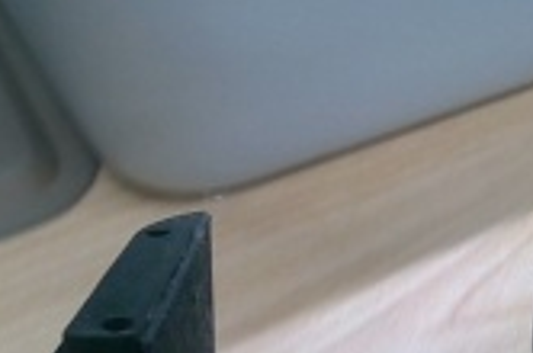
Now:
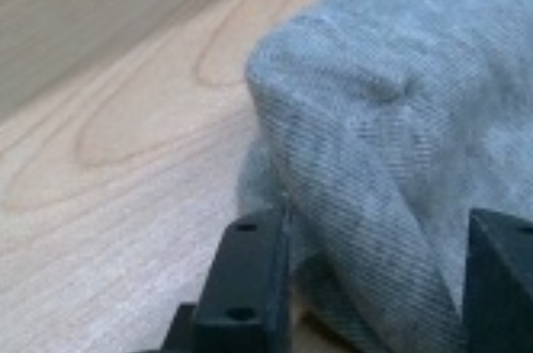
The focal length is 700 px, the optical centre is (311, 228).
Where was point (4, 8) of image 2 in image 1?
[503, 145]
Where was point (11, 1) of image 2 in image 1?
[505, 141]
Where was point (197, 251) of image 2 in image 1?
out of view
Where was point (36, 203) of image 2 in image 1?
out of view
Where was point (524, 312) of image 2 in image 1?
on the gripper
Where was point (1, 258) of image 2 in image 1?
out of view
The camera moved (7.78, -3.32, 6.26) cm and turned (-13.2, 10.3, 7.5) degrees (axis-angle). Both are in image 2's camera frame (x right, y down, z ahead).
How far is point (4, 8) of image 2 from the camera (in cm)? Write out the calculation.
Same point in image 1: (503, 145)
Lens distortion: small
Corrected for the turn = (503, 145) rotated by (13.2, -10.3, -7.5) degrees = (356, -38)
Disparity in x = 356 − 4 = 352 px
Pixels from centre = 356 − 311 = 45 px
Depth = (focal length × move right − pixels from centre × move ahead) / disparity = (700 × 7.78 − 45 × 6.26) / 352 = (5446 − 281.7) / 352 = 5164.3 / 352 = 14.7 cm
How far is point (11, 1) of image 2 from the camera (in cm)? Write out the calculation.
Same point in image 1: (505, 141)
Lens distortion: small
Corrected for the turn = (505, 141) rotated by (13.2, -10.3, -7.5) degrees = (358, -43)
Disparity in x = 358 − 11 = 347 px
Pixels from centre = 358 − 311 = 47 px
Depth = (focal length × move right − pixels from centre × move ahead) / disparity = (700 × 7.78 − 47 × 6.26) / 347 = (5446 − 294.22) / 347 = 5151.78 / 347 = 14.8 cm
